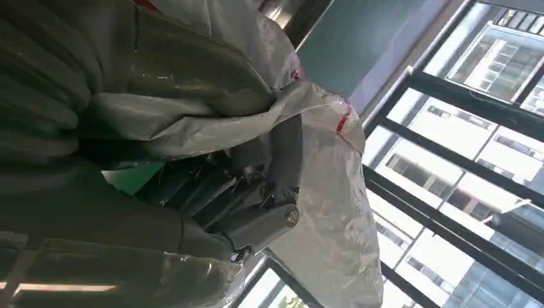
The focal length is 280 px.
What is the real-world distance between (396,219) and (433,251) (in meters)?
0.378

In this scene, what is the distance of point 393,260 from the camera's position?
2.342 m

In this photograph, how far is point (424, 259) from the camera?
225.4cm

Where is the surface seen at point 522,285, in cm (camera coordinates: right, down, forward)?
(176.8, 91.9, 194.8)

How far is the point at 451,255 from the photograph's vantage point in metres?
2.193

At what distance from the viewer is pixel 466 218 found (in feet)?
7.388

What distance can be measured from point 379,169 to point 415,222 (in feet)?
1.863

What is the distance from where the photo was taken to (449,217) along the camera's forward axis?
7.551 ft

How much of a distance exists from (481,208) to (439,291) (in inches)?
29.46

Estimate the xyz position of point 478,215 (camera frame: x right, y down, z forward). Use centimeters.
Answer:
(166.5, 48.5, 222.3)

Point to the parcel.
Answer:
(321,193)

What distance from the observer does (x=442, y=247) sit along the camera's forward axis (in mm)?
2239

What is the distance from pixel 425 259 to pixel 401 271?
20.8 cm

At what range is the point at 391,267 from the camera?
2337 millimetres

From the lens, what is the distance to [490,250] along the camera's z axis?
6.904 ft
